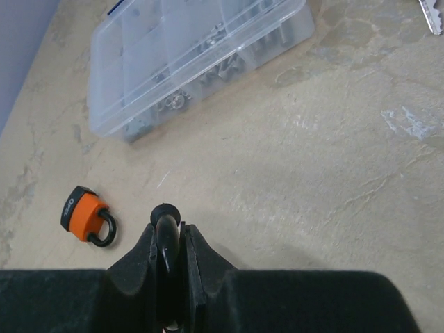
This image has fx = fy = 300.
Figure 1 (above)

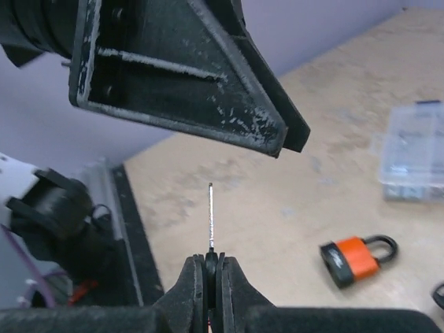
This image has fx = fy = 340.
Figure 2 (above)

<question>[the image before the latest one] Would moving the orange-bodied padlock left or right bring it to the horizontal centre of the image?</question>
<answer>Right.</answer>
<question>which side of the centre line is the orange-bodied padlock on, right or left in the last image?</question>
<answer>Right.</answer>
